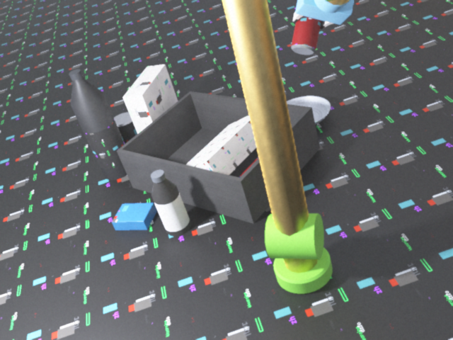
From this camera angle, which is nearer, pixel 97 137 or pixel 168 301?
pixel 168 301

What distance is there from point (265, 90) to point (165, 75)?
0.786 m

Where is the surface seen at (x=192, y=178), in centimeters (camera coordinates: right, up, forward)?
(-7.9, -2.0, 129.7)

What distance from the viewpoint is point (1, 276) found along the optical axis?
1337 mm

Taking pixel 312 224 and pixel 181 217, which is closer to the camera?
pixel 312 224

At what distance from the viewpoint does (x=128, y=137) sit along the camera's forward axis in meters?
1.591

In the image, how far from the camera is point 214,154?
4.248ft

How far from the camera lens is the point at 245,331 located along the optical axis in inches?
40.20

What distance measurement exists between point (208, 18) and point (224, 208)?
1.342m

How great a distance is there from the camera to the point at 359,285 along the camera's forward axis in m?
1.037

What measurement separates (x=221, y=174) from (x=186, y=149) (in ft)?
1.221

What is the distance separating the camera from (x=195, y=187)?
1312 mm

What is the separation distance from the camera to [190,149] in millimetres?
1577

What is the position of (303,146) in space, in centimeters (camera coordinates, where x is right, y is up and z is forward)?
(18.5, 5.7, 136.0)

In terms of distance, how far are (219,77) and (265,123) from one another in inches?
41.28

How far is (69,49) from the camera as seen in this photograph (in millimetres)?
2554

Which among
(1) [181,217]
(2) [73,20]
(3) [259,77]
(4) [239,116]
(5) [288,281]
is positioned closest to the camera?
(3) [259,77]

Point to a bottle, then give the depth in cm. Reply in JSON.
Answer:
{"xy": [169, 205], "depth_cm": 123.8}
